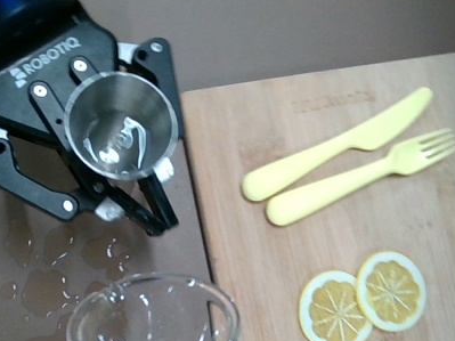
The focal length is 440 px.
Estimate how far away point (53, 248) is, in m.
0.320
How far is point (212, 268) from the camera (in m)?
0.322
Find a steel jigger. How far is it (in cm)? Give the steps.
Pixel: (115, 126)
Endpoints: (80, 84), (158, 162)
Span in the image = √((158 − 80)² + (162 − 84)²) = 110 px
Real span ≈ 4.6 cm
Distance = focal length × real span ÷ span in the image = 440 × 4.6 ÷ 110 = 18.4 cm
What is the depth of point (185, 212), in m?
0.334
